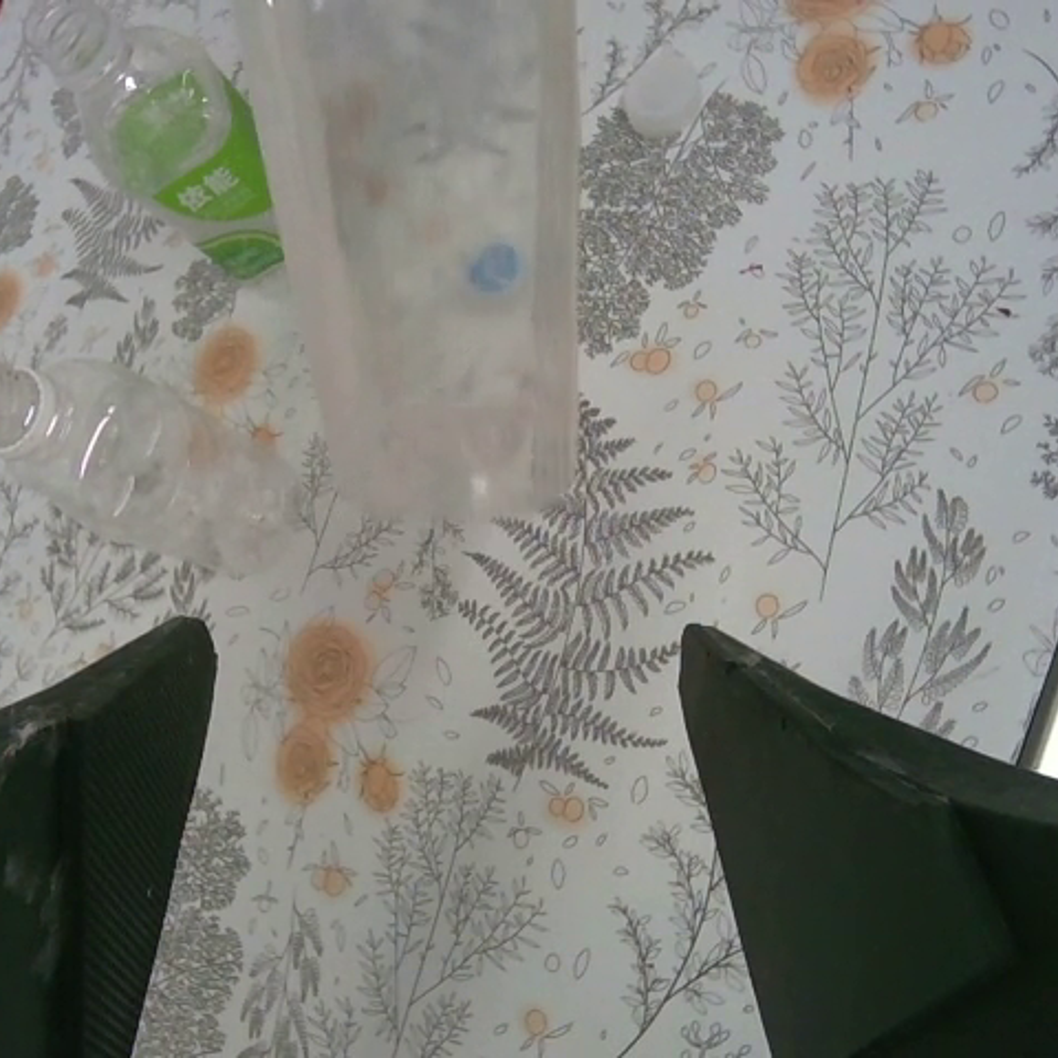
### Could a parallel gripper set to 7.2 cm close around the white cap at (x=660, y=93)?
yes

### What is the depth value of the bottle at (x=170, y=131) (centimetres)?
about 34.1 cm

